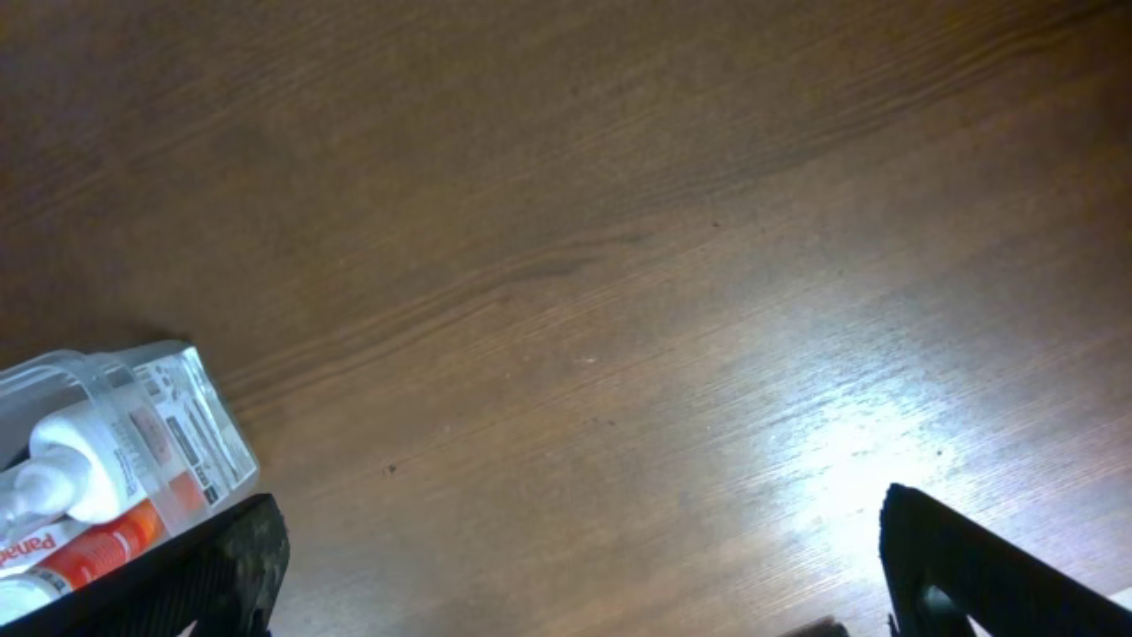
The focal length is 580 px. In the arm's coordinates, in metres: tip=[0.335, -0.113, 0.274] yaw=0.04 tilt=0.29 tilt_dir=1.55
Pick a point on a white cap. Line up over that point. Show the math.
White cap: at (29, 593)
Where the gripper would land: (555, 308)
Error right in the picture ≈ -0.236 m
Error up in the picture ≈ -0.113 m
Picture right, in the arm's axes = (cos(yaw), sin(yaw)) = (cos(0.04), sin(0.04)) = (0.999, 0.040)
Picture up, in the arm's axes = (-sin(yaw), cos(yaw)) = (-0.040, 0.999)
Move = error right × picture right + error up × picture up = -0.236 × (0.999, 0.040) + (-0.113) × (-0.040, 0.999) = (-0.231, -0.122) m
Goal = tip + move = (0.335, -0.113) + (-0.231, -0.122) = (0.104, -0.235) m
Distance to move = √((-0.231)² + (-0.122)²) = 0.261 m
Lined up before moving (within 0.02 m)? 0.261 ≥ 0.02, so no
